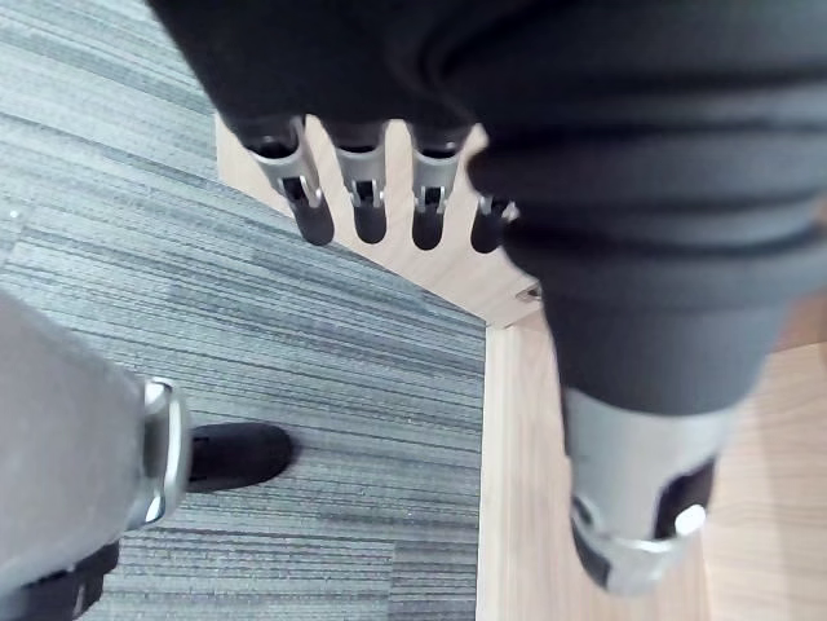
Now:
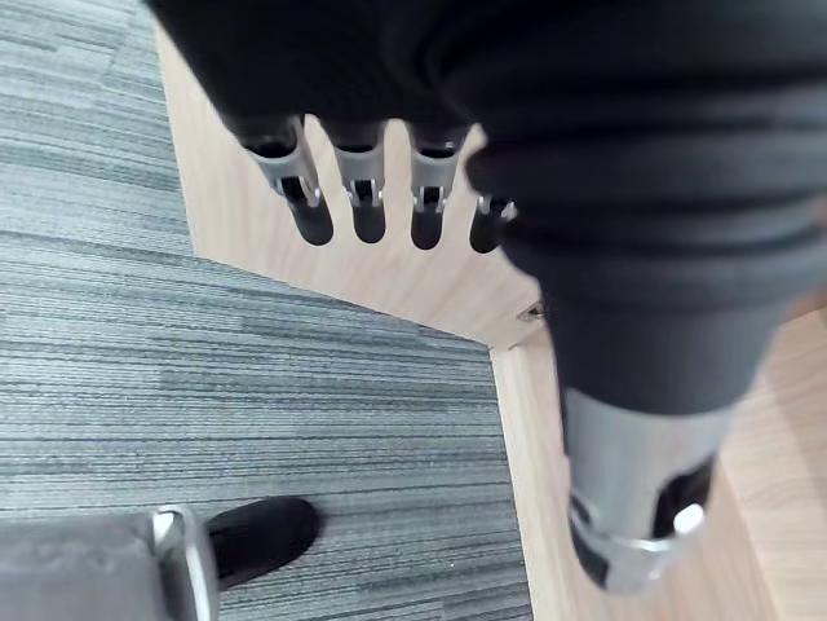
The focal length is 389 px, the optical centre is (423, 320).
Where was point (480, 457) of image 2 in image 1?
[455, 423]
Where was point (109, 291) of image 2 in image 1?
[133, 200]
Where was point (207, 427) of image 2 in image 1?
[205, 344]
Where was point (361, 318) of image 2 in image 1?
[367, 273]
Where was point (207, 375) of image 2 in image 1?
[212, 297]
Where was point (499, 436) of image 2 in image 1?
[478, 408]
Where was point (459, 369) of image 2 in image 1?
[453, 339]
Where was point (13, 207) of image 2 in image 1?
[56, 105]
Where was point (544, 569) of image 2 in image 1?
[495, 536]
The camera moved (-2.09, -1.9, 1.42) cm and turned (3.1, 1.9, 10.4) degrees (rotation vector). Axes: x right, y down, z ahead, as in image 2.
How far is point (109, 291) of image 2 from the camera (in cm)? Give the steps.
Match in image 1: (133, 200)
Lens distortion: small
Without the rotation = (133, 200) rotated by (-3.1, -1.9, -10.4) degrees = (101, 276)
Parallax in y = 276 − 291 = -15 px
Pixels from centre = 276 − 320 = -44 px
Depth = (focal length × move down − pixels from centre × move ahead) / parallax = (389 × (-1.9) − (-44) × 1.42) / (-15) = (-739.1 − (-62.48)) / (-15) = -676.62 / (-15) = 45.1 cm
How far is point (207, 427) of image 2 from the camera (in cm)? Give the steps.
Match in image 1: (205, 344)
Lens distortion: small
Without the rotation = (205, 344) rotated by (-3.1, -1.9, -10.4) degrees = (196, 407)
Parallax in y = 407 − 427 = -20 px
Pixels from centre = 407 − 320 = 87 px
Depth = (focal length × move down − pixels from centre × move ahead) / parallax = (389 × (-1.9) − 87 × 1.42) / (-20) = (-739.1 − 123.54) / (-20) = -862.64 / (-20) = 43.1 cm
